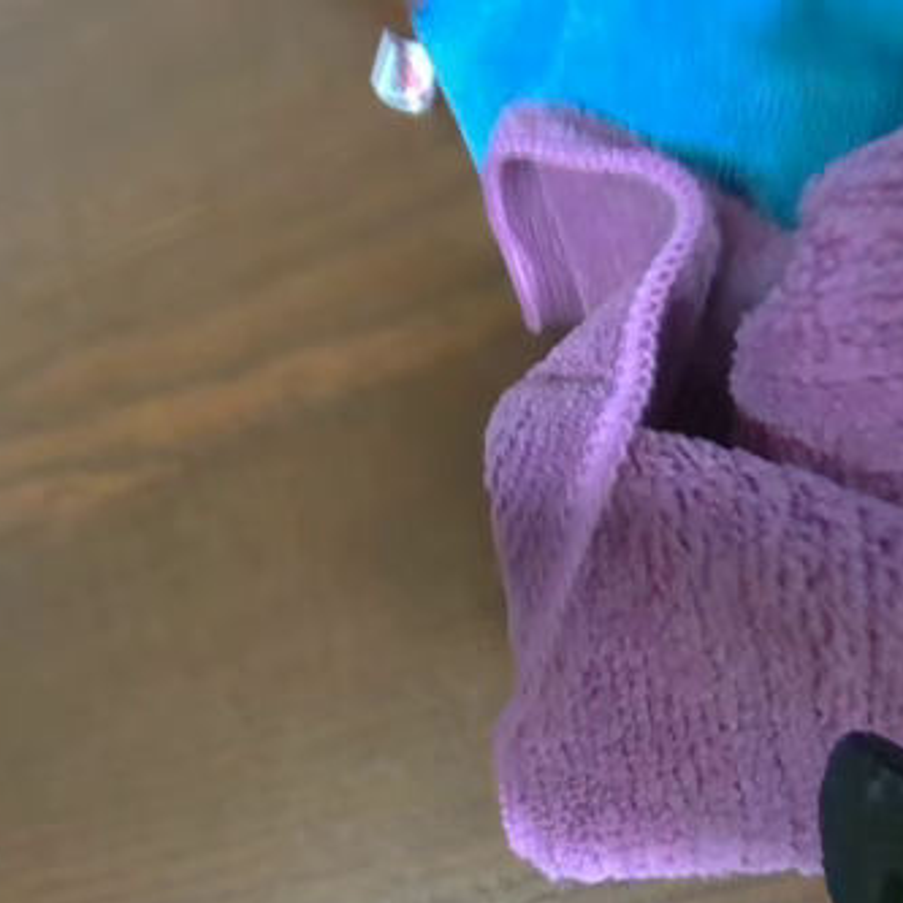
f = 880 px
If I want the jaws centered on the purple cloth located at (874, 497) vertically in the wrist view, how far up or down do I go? Up: 1.9 cm
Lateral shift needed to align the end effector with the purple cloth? Right: 6.8 cm
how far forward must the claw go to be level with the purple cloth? Approximately 3.8 cm
